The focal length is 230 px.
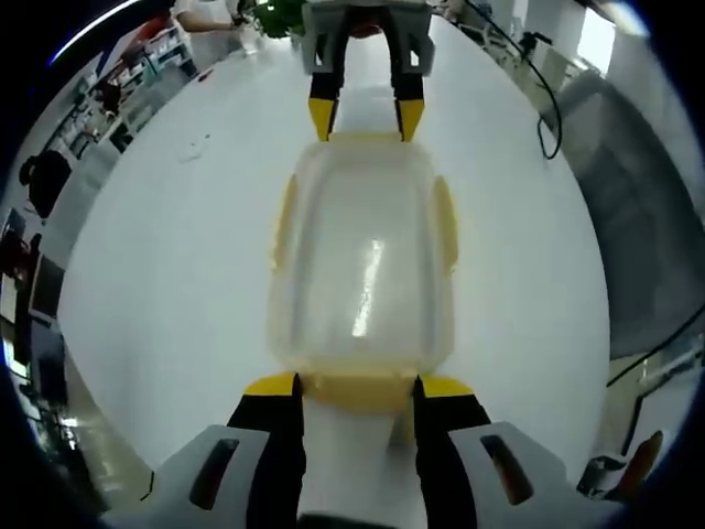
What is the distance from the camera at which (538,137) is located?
9.56 inches

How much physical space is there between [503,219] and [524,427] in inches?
7.52

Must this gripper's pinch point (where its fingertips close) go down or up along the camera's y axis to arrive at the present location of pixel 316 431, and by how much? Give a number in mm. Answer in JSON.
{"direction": "down", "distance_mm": 72}

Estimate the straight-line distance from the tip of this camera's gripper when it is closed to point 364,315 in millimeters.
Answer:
48

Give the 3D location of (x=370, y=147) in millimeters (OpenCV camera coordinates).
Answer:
(11, -111, 201)

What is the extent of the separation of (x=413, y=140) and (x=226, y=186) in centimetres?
22.8

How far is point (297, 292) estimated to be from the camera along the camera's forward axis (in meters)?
0.181

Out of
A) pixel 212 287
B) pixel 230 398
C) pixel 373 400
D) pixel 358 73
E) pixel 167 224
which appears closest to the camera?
pixel 373 400

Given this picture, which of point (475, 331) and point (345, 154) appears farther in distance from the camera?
point (345, 154)

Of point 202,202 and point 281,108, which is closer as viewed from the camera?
point 202,202

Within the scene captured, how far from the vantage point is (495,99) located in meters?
0.284

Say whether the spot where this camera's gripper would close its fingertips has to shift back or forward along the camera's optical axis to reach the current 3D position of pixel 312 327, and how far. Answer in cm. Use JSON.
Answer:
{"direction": "forward", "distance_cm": 4.5}

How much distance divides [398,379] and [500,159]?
266 mm

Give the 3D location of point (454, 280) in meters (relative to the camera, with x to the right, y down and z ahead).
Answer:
(0.076, 0.012, 0.174)

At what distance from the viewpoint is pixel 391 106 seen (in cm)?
27.3

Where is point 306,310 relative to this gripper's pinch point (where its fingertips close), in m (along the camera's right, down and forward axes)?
(-0.037, -0.016, 0.050)

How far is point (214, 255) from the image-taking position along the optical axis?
202 mm

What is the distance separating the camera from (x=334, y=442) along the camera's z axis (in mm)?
135

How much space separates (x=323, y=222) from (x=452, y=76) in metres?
0.414

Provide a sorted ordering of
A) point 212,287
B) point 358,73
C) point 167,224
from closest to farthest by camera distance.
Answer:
point 212,287
point 167,224
point 358,73

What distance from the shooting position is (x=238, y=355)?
164mm

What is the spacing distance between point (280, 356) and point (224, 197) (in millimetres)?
189

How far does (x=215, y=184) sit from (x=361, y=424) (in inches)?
11.86

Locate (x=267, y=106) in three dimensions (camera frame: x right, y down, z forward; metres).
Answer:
(-0.155, -0.270, 0.308)

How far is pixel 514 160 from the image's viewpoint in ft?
0.729

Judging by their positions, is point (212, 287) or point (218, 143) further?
point (218, 143)

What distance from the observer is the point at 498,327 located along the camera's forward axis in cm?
15.6
